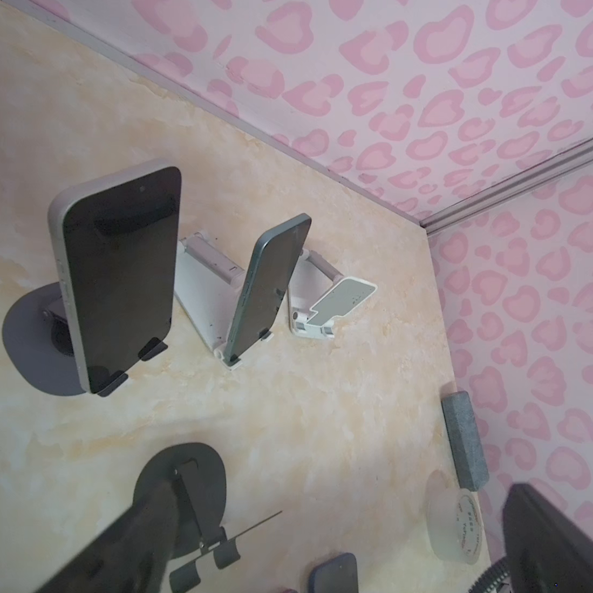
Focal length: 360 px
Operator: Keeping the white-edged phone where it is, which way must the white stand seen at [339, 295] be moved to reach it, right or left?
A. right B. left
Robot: B.
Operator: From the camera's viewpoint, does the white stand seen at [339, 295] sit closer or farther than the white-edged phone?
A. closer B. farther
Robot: B.
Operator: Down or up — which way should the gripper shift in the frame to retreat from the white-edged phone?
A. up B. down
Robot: B.
